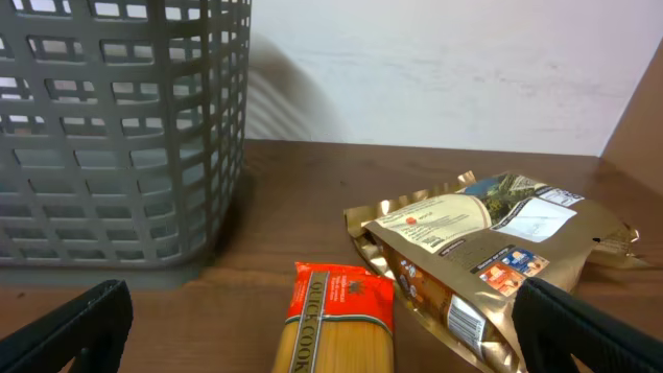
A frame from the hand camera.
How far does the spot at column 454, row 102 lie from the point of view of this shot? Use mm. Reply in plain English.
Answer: The distance between the lens and the spot at column 454, row 102 is 599 mm.
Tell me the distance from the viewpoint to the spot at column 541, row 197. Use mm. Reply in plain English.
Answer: In camera coordinates, the spot at column 541, row 197 has a depth of 319 mm.
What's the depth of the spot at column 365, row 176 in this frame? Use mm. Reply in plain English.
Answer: By my estimate, the spot at column 365, row 176 is 530 mm from the camera.
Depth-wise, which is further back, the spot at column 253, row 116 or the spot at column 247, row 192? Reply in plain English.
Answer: Depth comparison of the spot at column 253, row 116 and the spot at column 247, row 192: the farther is the spot at column 253, row 116.
